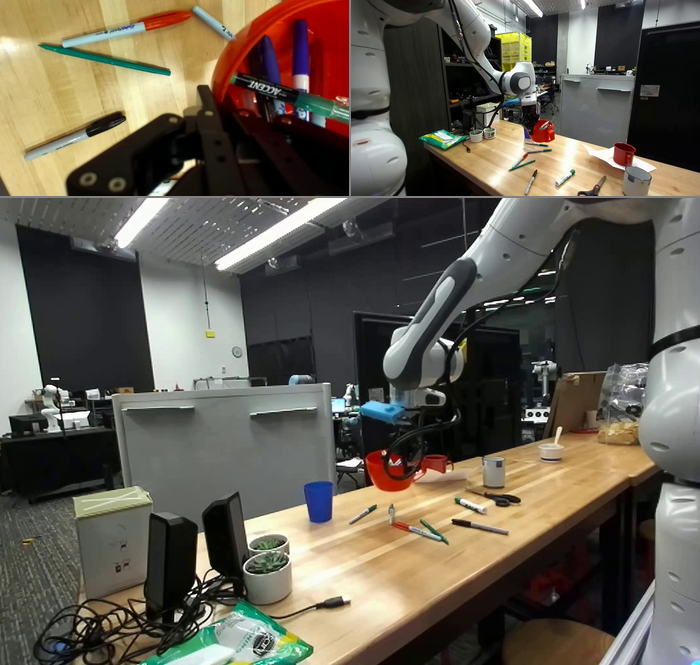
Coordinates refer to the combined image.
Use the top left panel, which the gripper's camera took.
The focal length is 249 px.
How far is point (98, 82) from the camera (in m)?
0.297
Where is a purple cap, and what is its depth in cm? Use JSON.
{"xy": [301, 51], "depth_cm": 17.8}
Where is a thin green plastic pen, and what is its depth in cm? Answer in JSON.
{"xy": [104, 59], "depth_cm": 28.1}
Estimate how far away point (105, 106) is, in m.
0.310
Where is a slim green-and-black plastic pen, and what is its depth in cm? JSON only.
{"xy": [313, 104], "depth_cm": 15.8}
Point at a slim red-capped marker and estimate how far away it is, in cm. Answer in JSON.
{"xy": [127, 31], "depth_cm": 26.8}
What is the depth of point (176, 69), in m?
0.306
